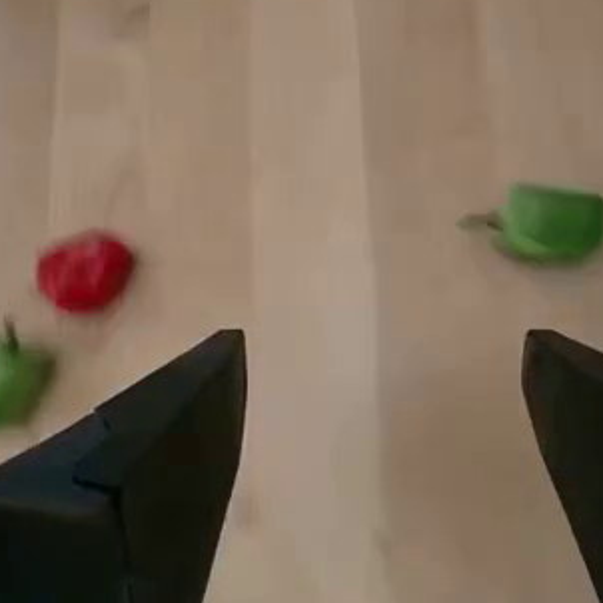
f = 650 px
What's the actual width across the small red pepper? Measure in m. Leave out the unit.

0.035

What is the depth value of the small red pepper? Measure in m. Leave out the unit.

0.251

